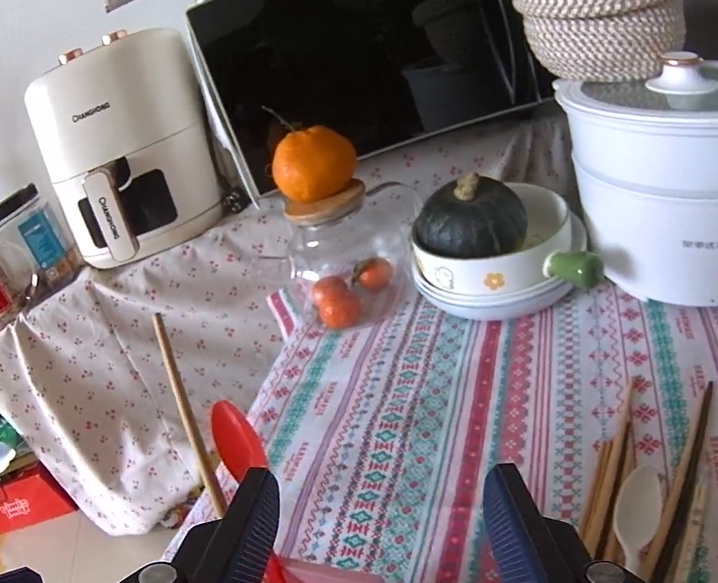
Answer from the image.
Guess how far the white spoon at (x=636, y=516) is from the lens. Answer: 0.253 metres
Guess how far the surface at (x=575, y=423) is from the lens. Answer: 0.330 metres
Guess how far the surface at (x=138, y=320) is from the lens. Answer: 0.662 metres
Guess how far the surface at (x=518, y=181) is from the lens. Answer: 0.678 metres
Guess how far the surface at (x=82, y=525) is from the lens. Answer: 0.808 metres
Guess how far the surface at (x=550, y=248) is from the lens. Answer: 0.407 metres
